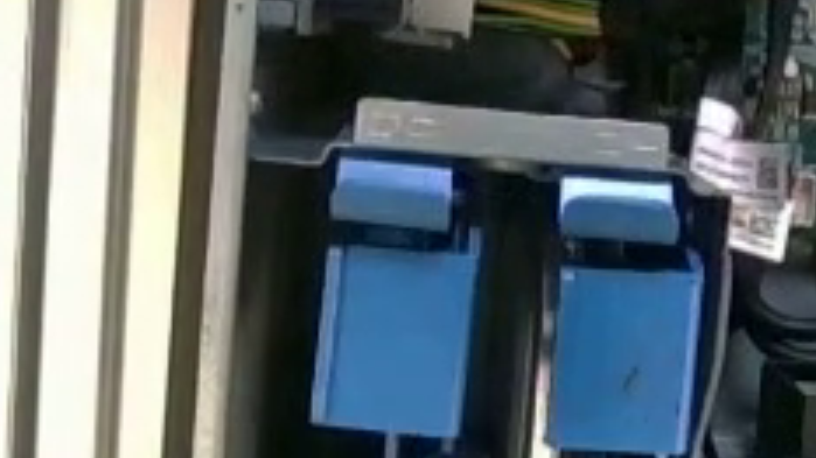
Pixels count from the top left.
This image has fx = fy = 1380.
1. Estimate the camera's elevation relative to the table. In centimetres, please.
approx. 35.4cm
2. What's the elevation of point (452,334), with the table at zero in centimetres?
approx. 15.9cm
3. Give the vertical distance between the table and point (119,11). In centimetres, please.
approx. 0.0cm
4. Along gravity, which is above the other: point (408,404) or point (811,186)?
point (408,404)
